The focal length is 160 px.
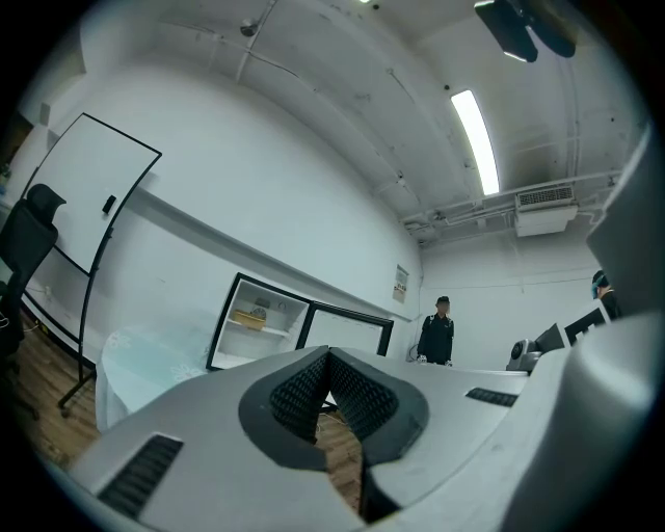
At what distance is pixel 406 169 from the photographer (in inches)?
75.45

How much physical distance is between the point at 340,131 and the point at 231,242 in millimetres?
1745

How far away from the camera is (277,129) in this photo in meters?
1.293

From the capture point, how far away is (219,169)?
0.966m

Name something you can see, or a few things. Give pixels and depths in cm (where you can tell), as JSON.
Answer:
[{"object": "fridge", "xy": [256, 326], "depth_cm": 68.3}, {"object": "person", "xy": [437, 334]}]

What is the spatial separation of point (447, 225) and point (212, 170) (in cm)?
348.5

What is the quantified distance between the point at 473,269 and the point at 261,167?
129.86 inches

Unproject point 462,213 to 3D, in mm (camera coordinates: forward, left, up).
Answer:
(2137, -2187, 886)

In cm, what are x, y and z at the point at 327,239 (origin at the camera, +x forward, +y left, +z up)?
(156.2, 5.6, 26.6)

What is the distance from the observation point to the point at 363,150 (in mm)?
1705

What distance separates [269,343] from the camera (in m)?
0.864

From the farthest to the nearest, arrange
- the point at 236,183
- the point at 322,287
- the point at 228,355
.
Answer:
1. the point at 322,287
2. the point at 236,183
3. the point at 228,355

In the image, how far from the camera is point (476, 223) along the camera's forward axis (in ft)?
7.386

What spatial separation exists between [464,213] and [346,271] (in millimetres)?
2312

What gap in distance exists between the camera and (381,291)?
2.045 metres

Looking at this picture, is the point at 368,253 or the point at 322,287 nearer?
the point at 322,287

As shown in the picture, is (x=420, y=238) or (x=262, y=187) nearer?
(x=262, y=187)

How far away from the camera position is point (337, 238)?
1.639 metres
